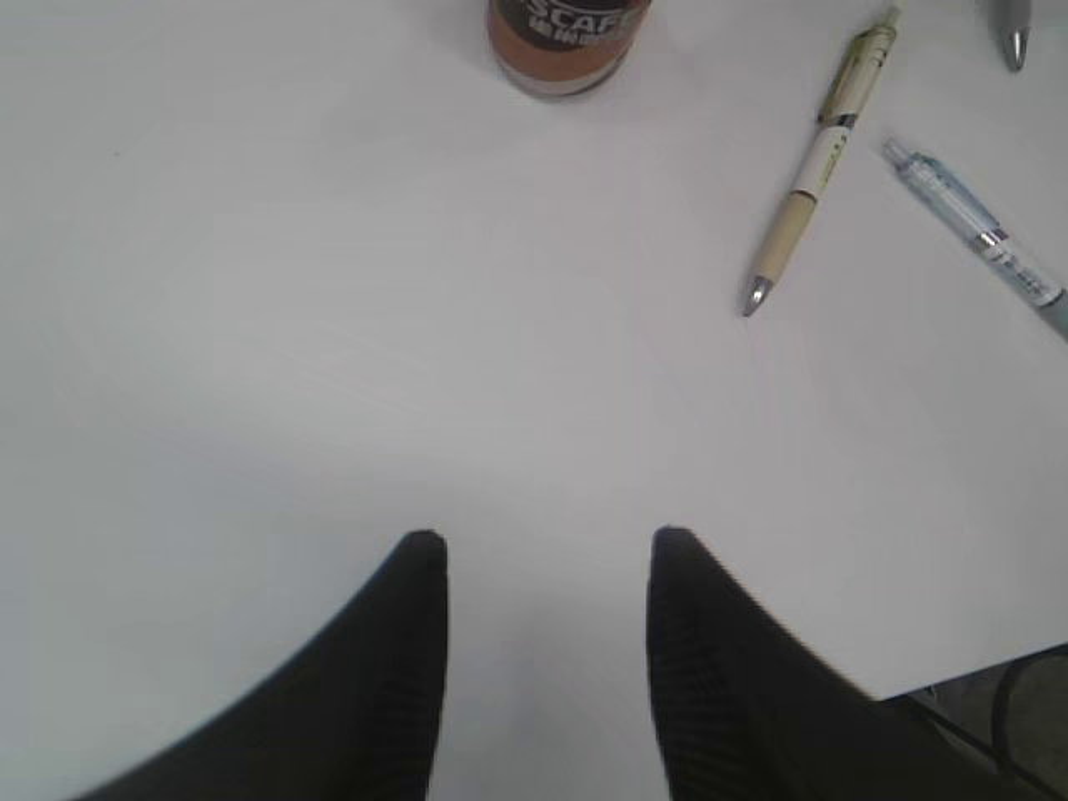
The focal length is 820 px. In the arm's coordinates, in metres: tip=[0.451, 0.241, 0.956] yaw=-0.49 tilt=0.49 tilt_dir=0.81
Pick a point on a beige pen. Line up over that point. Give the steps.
Beige pen: at (858, 75)
Spot straight below the gripper: (470, 506)
Gap right in the picture: about 0.156 m
Gap up in the picture: about 0.176 m
Picture right, in the arm's axes = (cos(yaw), sin(yaw)) = (cos(-0.49), sin(-0.49)) = (0.882, -0.471)
Picture up, in the arm's axes = (-sin(yaw), cos(yaw)) = (0.471, 0.882)
Move = gap right * picture right + gap up * picture up = 0.156 * (0.882, -0.471) + 0.176 * (0.471, 0.882) = (0.220, 0.082) m
Target = tip + move = (0.451, 0.241) + (0.220, 0.082) = (0.671, 0.323) m
Length of the move = sqrt(0.220^2 + 0.082^2) = 0.235 m
Lined up already (within 0.02 m)? 0.235 >= 0.02, so no
